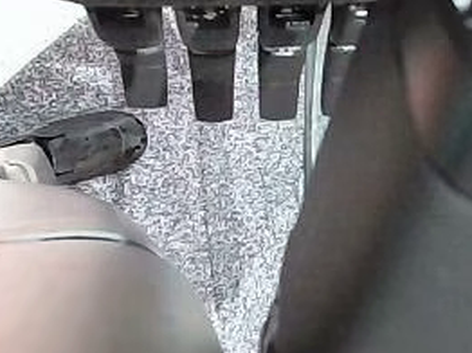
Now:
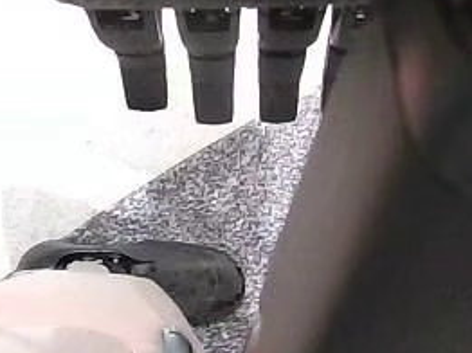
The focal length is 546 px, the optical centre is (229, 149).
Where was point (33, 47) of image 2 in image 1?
out of view
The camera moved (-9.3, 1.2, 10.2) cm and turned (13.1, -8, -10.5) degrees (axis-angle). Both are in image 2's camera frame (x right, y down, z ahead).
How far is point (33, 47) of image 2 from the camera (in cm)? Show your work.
Match in image 1: out of view, so can't triangulate
Depth ≈ 52.6 cm
